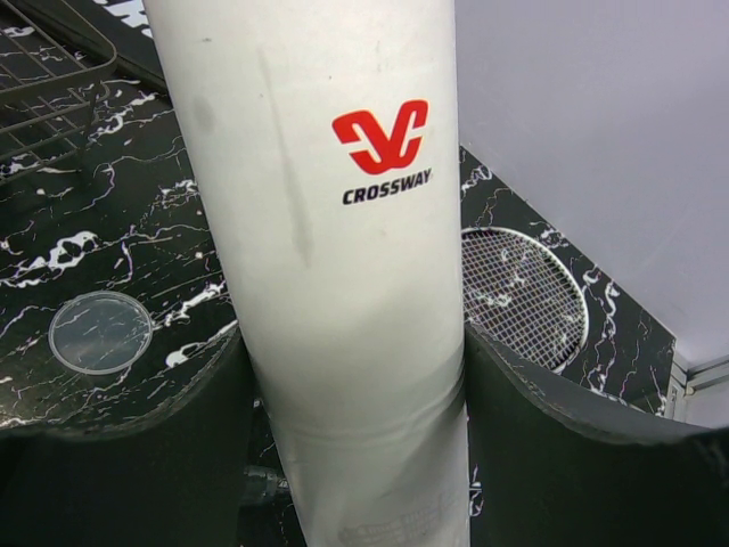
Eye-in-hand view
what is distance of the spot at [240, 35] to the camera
2.8 inches

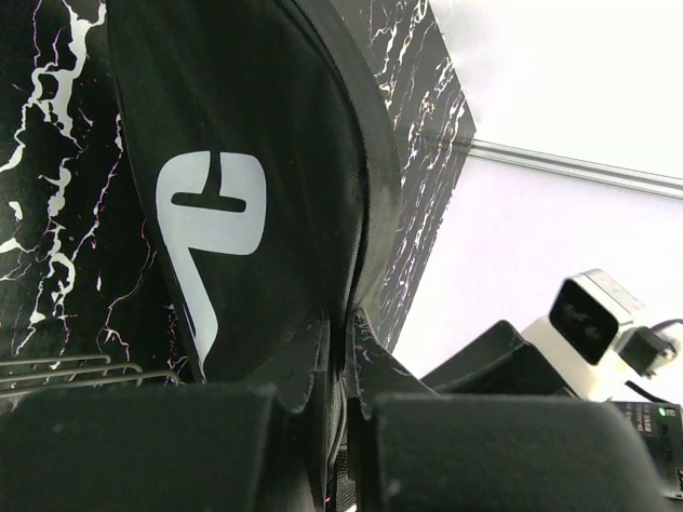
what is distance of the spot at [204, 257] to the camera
7.3 inches

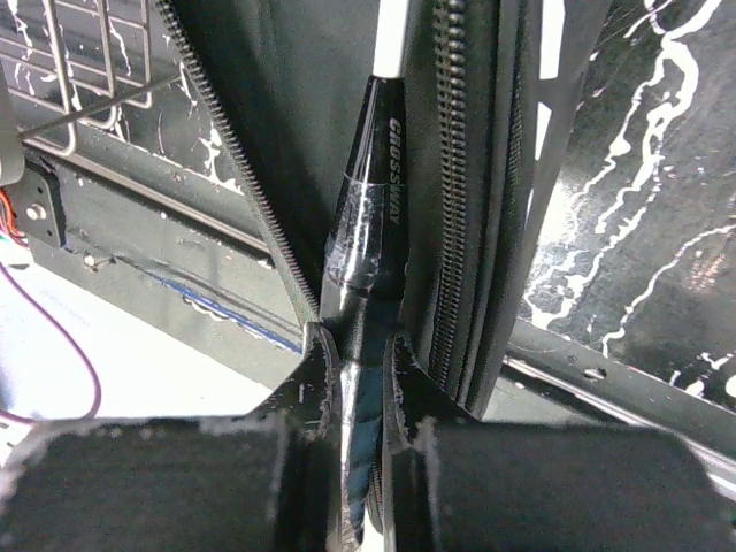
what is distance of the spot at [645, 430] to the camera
1.3 inches

